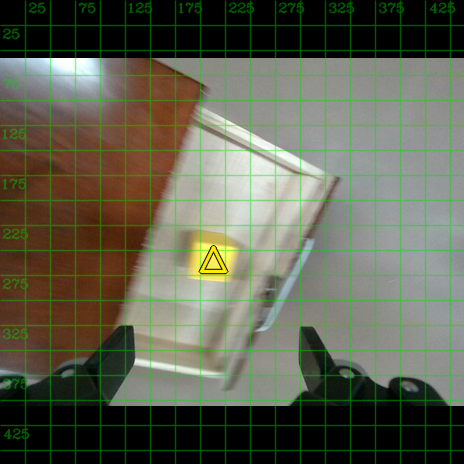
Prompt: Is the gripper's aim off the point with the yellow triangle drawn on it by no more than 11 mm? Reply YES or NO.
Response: NO

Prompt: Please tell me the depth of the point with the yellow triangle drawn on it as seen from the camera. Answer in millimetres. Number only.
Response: 350

